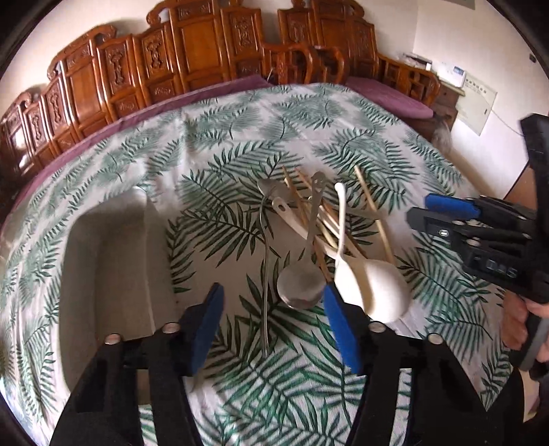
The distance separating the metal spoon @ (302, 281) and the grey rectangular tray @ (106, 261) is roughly 22.8 centimeters.
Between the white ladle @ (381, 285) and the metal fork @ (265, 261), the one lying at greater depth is the metal fork.
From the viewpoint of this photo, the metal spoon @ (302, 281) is 18.4 centimeters away.
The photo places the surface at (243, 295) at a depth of 18.2 centimeters.
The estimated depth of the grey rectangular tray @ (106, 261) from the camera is 19.5 centimeters.
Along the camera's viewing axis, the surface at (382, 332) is 7.2 centimeters out.
